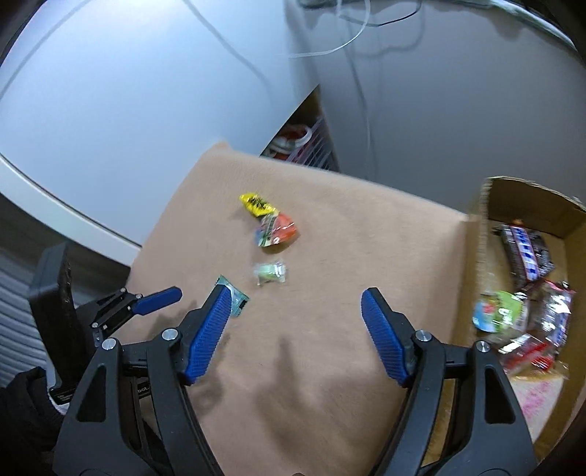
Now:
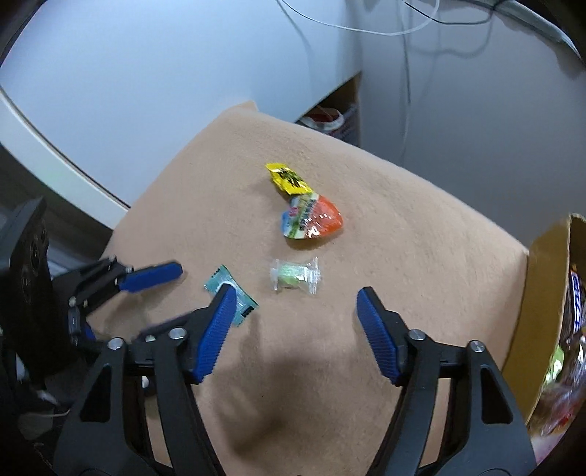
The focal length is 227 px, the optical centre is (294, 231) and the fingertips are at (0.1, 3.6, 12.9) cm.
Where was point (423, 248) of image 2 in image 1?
[362, 235]
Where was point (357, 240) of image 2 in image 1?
[310, 239]
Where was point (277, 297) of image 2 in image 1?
[261, 291]
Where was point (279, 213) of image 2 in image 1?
[254, 230]
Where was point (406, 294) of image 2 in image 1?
[351, 272]
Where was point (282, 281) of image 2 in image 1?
[262, 278]
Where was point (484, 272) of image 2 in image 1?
[419, 244]
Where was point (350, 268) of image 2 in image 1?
[308, 260]
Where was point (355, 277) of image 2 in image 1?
[312, 266]
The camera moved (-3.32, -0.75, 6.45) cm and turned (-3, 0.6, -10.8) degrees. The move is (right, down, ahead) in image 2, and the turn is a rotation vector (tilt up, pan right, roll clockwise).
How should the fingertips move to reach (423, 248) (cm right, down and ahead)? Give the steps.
In image 1: (362, 235)
Lens distortion: too large to triangulate
Estimated depth: about 14.7 cm
Right of the camera: about 9.5 cm
Down from the camera: about 1.2 cm
From the fingertips = (right, down, depth) - fingertips = (9.5, 1.2, 14.7) - (0.1, 3.6, 12.9) = (9.4, -2.4, 1.8) cm
Between the fingers? no
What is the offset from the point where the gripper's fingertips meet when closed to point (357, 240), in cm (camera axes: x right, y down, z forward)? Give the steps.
In image 1: (310, 239)
Lens distortion: small
Without the rotation = (310, 239) rotated by (3, -0.6, 10.8) degrees = (307, 230)
Disparity in x = 307 - 357 = -50 px
Pixels from centre = 307 - 294 = 13 px
Depth = (focal length * move right - pixels from centre * move ahead) / disparity = (227 * (-3.32) - 13 * 6.45) / (-50) = (-753.64 - 83.85) / (-50) = -837.49 / (-50) = 16.7 cm
Right of the camera = (x - centre x) * depth / focal length = (357 - 294) * 16.7 / 227 = 4.6 cm
Down from the camera = (y - centre y) * depth / focal length = (240 - 231) * 16.7 / 227 = 0.7 cm
From the fingertips = (right, down, depth) - fingertips = (4.6, 0.7, 16.7) - (0.1, 3.6, 12.9) = (4.5, -2.9, 3.8) cm
Between the fingers? no
